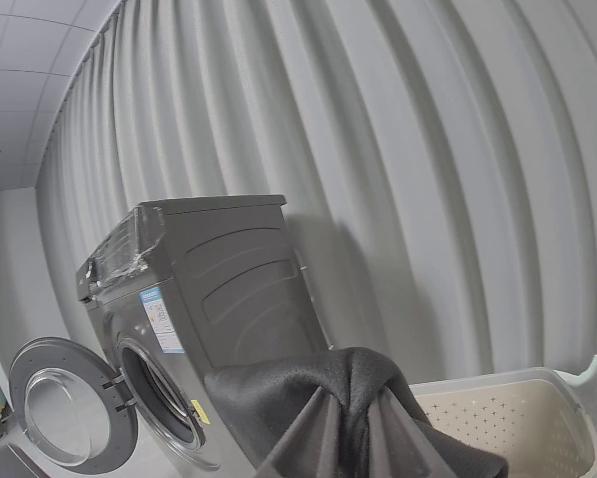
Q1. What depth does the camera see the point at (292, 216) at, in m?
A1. 0.829

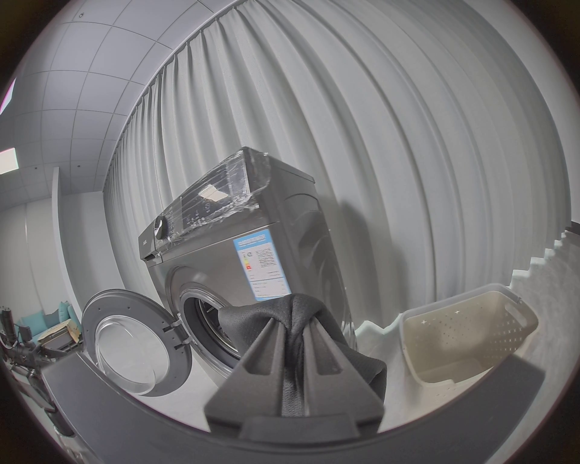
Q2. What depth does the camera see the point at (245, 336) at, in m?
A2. 0.092

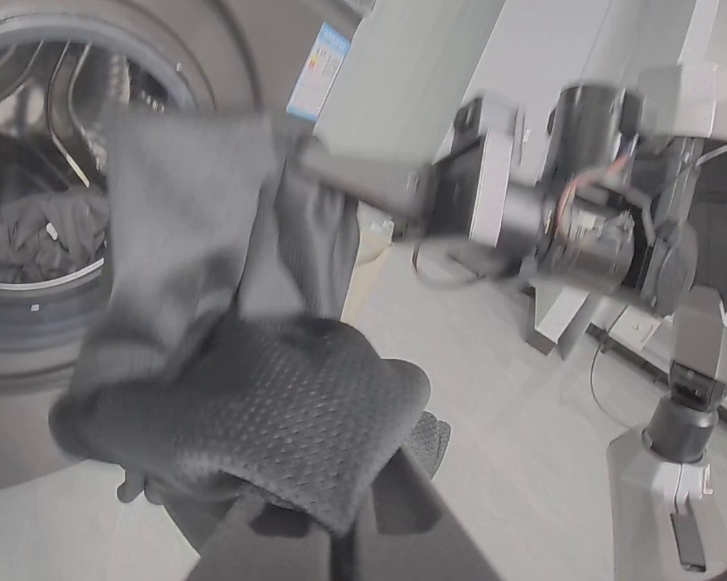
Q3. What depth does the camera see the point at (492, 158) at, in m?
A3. 0.145

